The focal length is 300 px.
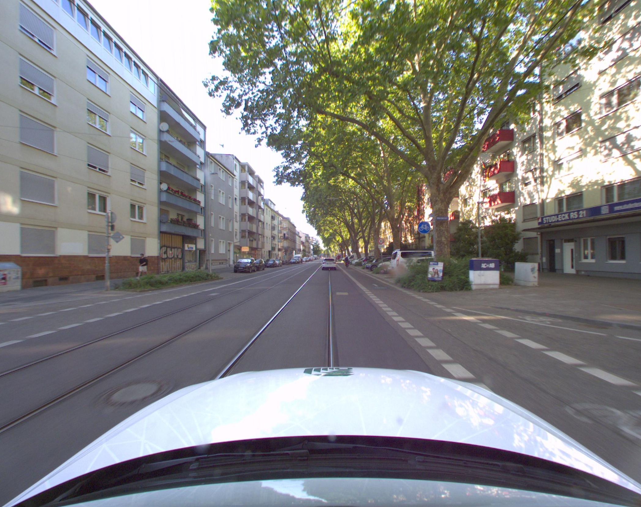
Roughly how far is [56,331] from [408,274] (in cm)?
1339

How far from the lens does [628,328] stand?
6.33m

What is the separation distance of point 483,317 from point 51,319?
443 inches

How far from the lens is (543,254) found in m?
23.1

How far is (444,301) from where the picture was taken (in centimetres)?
1030

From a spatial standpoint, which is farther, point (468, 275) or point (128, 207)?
point (128, 207)

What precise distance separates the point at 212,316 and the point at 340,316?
3.40 metres

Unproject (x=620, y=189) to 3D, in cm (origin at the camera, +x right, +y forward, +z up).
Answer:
(1786, 1746, 377)

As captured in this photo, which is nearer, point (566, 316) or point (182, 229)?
point (566, 316)

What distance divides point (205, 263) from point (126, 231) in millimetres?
14264

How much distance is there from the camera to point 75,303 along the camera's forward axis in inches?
431

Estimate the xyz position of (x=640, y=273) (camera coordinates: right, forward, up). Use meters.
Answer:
(17.38, 15.93, -1.06)

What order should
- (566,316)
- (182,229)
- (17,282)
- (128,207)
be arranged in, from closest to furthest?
(566,316), (17,282), (128,207), (182,229)

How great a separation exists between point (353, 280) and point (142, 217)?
59.7 ft

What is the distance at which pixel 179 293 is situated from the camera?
1354 centimetres

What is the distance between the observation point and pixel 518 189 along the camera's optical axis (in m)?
26.3

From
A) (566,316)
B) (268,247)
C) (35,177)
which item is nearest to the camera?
(566,316)

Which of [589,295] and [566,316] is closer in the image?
[566,316]

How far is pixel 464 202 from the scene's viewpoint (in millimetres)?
37007

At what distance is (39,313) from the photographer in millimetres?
8862

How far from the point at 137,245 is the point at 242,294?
53.2ft

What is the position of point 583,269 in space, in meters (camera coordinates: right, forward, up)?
(17.57, 19.65, -1.09)

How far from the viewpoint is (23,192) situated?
15.1 meters
